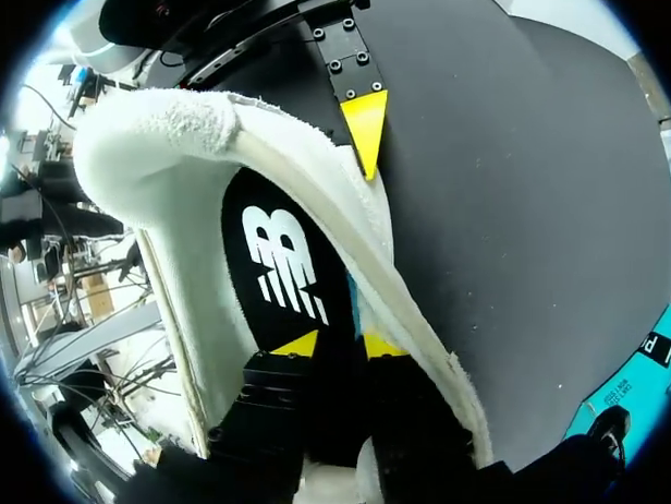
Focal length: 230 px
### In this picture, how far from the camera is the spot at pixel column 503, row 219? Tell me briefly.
Roughly 10.4 centimeters.

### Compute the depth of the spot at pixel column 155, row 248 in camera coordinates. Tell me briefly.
It's roughly 7.1 centimeters from the lens.

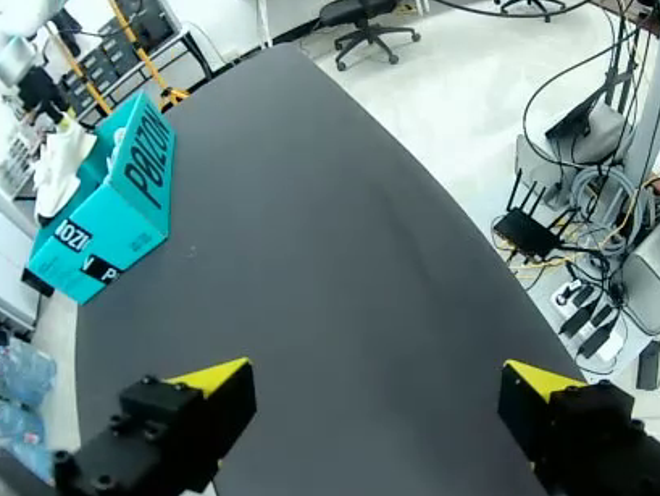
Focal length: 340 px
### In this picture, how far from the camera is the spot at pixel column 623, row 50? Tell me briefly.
Roughly 141.0 centimeters.

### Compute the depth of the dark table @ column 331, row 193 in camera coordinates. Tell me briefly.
It's roughly 46.5 centimeters from the lens.

